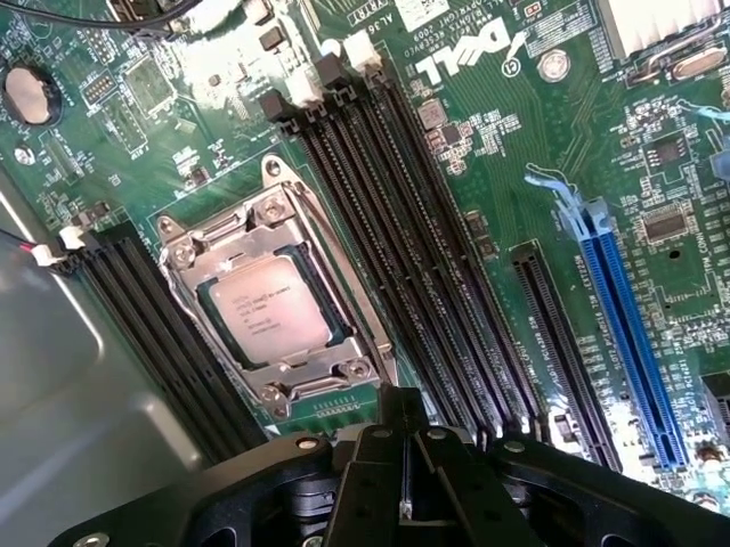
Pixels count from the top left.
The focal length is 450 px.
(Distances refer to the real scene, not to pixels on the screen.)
| pixel (x=679, y=185) → pixel (x=455, y=451) length | 4in |
| sensor-to-pixel (x=137, y=190) distance | 7in |
| camera-to-cpu @ (x=270, y=311) distance | 7in |
| camera-nearest of pixel (x=197, y=520) and the green motherboard @ (x=502, y=127) | pixel (x=197, y=520) |
| deeper object, pixel (x=455, y=451) vs pixel (x=637, y=426) | pixel (x=637, y=426) |
| estimated depth of pixel (x=194, y=446) | 9in |
